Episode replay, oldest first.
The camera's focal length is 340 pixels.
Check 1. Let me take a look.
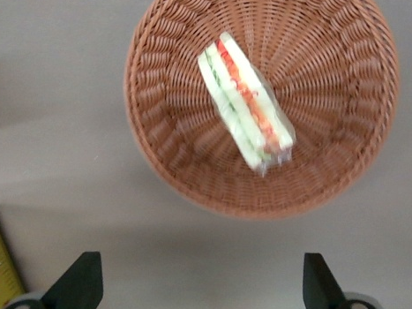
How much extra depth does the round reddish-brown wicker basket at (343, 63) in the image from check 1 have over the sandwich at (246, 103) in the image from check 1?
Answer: 5.3 cm.
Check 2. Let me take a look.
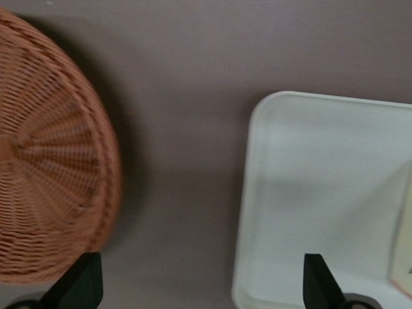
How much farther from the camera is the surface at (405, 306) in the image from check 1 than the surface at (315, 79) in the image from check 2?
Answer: 18.7 cm.
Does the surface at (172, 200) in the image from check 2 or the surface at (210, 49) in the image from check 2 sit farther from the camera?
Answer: The surface at (172, 200) in the image from check 2.
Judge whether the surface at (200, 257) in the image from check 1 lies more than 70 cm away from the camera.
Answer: No.
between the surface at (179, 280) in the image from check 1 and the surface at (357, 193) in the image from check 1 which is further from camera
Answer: The surface at (179, 280) in the image from check 1.
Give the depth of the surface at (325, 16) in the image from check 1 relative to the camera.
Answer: 35.9 cm.
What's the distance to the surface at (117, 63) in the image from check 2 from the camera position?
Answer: 34.5 cm.
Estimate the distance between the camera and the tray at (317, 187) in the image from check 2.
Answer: 34.6 cm.
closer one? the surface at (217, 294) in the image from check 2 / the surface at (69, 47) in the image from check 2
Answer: The surface at (69, 47) in the image from check 2.
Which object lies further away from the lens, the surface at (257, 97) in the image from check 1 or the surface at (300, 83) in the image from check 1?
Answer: The surface at (300, 83) in the image from check 1.
